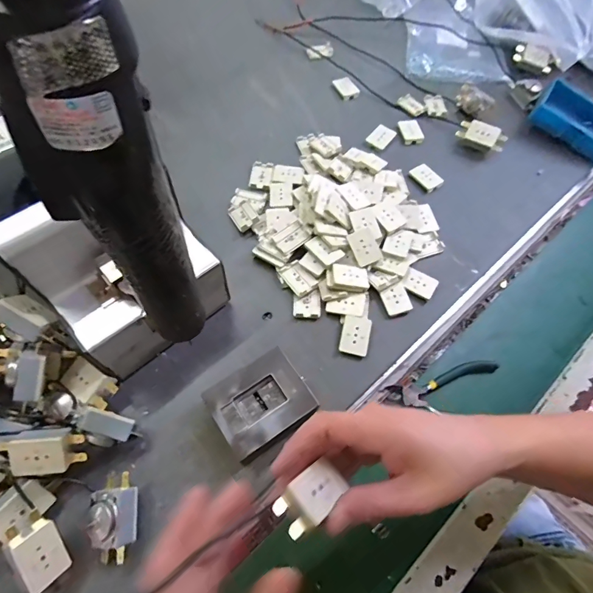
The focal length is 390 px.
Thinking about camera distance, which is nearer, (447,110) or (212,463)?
(212,463)

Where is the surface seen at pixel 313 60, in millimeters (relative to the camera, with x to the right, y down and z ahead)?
(24, -344, 565)

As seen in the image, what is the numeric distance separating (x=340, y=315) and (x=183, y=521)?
23.4 centimetres

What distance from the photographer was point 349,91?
541 millimetres

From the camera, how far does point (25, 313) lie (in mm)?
299

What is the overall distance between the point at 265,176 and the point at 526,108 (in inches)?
15.13

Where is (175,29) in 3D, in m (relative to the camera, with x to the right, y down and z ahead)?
(-0.194, -0.427, 0.620)

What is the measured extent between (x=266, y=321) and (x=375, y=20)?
520 mm

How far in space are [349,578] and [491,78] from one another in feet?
2.156

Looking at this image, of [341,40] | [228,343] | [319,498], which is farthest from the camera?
[341,40]

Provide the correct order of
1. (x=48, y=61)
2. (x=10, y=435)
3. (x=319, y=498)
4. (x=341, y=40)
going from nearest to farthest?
1. (x=48, y=61)
2. (x=319, y=498)
3. (x=10, y=435)
4. (x=341, y=40)

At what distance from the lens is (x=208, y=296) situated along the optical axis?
1.135ft

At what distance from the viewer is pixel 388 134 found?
0.504m

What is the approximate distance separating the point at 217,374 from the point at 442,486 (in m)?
0.214

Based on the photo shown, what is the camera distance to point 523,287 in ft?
1.524

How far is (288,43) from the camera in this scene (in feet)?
1.906

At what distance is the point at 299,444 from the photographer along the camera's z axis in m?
0.240

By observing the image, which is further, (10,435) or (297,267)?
(297,267)

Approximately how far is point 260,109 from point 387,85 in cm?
18.9

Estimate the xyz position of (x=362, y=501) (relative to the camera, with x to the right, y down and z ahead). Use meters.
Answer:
(0.040, 0.123, 0.232)

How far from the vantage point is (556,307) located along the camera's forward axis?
17.99 inches

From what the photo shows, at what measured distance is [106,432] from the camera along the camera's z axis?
0.304m

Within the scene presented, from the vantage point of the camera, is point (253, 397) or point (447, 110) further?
point (447, 110)
